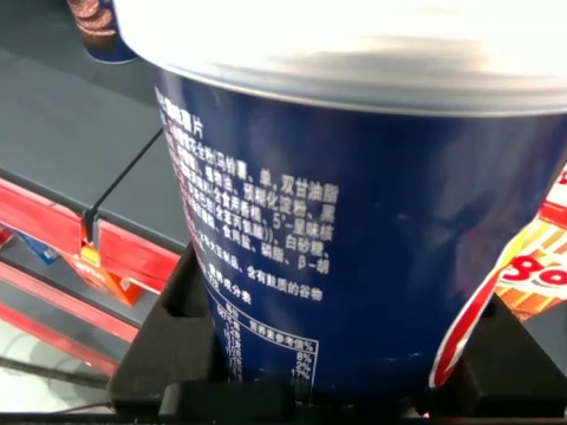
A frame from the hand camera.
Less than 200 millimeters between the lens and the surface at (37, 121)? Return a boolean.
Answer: False
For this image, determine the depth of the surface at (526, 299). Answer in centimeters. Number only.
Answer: 19.3
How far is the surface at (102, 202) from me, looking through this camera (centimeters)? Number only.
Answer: 29.3
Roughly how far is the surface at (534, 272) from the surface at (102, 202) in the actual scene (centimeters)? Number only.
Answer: 28.2
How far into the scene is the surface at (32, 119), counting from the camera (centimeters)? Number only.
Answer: 33.7
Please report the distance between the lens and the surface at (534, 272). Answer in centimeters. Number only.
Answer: 17.5
